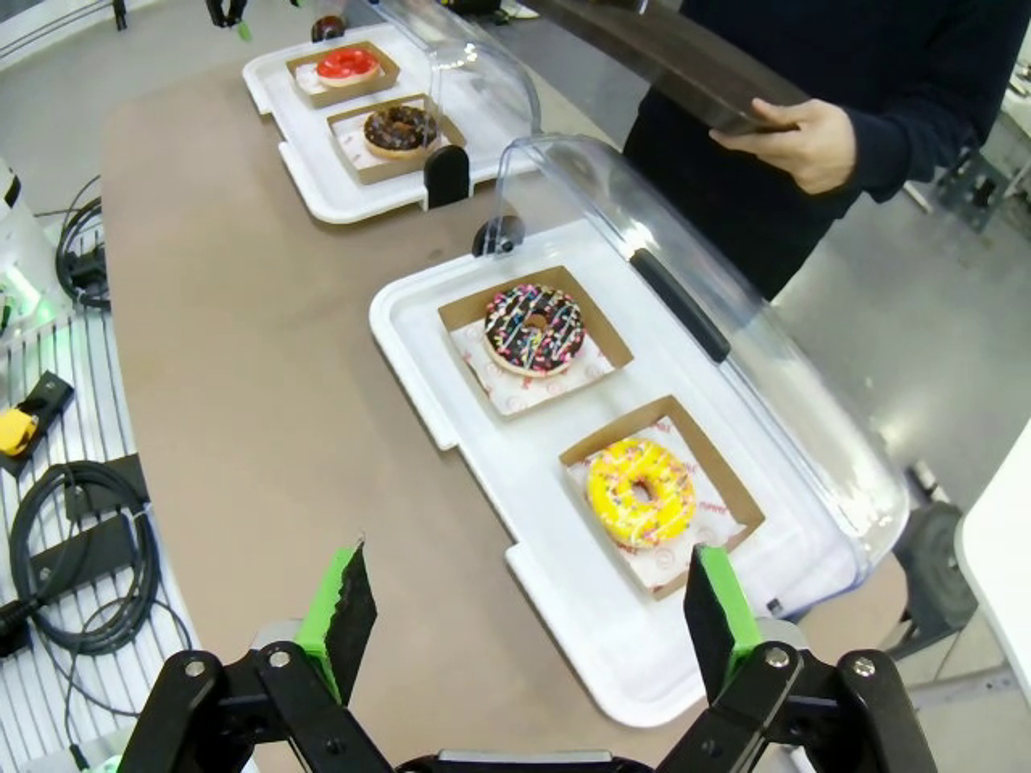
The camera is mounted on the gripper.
| the chocolate donut @ column 535, row 322 aperture needed | 90 millimetres. |
